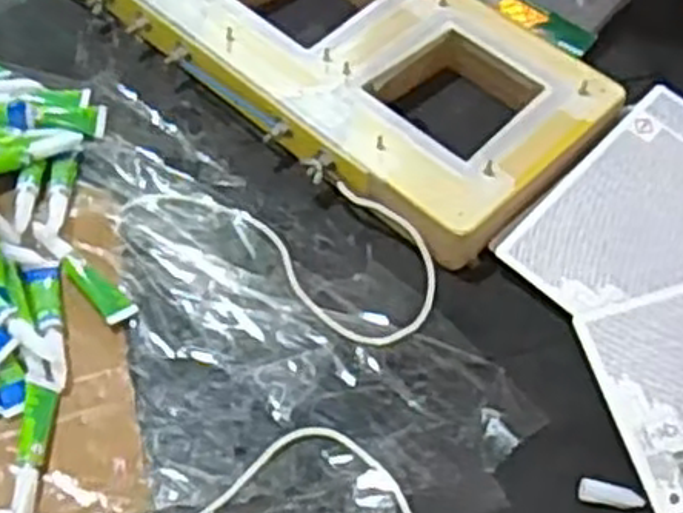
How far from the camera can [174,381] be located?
1.795ft

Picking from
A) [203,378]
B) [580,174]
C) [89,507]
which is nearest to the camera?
[89,507]

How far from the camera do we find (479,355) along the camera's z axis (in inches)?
22.04

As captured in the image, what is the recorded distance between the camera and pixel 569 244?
588mm

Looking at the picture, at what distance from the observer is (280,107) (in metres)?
0.624

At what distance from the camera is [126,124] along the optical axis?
0.646m

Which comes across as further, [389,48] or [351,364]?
[389,48]

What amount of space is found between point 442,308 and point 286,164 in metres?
0.143

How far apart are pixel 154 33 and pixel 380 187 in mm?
203

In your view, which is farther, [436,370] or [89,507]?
[436,370]

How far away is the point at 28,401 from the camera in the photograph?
520 millimetres

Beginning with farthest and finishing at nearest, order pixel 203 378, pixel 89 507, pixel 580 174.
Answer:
pixel 580 174, pixel 203 378, pixel 89 507

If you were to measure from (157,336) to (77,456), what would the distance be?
7.9 centimetres

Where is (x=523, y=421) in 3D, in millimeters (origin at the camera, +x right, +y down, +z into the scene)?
(98, 88, 538)

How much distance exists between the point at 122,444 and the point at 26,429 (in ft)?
0.161

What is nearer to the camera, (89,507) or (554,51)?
(89,507)

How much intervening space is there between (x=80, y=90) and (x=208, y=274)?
0.174 meters

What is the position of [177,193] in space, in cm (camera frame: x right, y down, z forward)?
(-10.2, -4.0, 61.8)

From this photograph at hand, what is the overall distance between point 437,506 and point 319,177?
0.210 metres

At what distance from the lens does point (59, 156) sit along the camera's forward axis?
619 mm

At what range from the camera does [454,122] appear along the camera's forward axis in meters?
0.668

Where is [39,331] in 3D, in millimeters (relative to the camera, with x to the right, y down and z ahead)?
(-164, 41, 541)

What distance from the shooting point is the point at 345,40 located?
0.652m
